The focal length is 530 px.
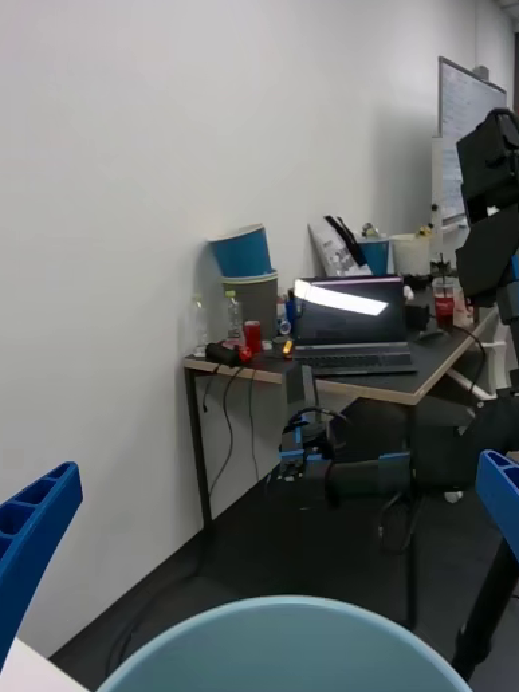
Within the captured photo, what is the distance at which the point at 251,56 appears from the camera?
6.149ft

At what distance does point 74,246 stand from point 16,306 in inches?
8.65

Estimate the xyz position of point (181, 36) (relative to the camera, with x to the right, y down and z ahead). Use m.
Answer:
(-0.242, -0.962, 1.591)

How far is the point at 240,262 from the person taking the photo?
1.749 m

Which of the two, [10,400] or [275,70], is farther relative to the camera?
[275,70]

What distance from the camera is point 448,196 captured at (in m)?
3.002

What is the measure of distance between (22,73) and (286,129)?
114.1cm

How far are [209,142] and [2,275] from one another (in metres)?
0.851

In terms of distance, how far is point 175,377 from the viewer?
1723mm

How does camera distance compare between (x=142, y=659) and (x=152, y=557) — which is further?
(x=152, y=557)

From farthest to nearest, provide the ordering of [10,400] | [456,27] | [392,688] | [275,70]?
[456,27] → [275,70] → [10,400] → [392,688]

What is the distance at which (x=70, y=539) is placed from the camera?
145.4 cm

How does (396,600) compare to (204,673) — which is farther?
(396,600)

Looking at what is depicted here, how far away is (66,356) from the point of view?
1.384 meters

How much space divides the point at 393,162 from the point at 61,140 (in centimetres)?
222.6

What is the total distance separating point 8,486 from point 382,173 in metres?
2.459

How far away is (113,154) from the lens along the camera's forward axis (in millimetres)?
1433

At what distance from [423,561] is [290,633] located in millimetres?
1677

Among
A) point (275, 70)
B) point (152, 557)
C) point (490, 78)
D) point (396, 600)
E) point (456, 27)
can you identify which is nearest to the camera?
point (396, 600)

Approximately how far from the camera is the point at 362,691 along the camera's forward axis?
242 millimetres

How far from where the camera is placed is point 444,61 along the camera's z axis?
2.782 metres

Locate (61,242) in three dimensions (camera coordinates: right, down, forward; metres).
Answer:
(-0.502, -0.265, 1.335)

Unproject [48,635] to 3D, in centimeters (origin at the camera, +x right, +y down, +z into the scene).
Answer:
(-55.6, 76.4, 143.0)
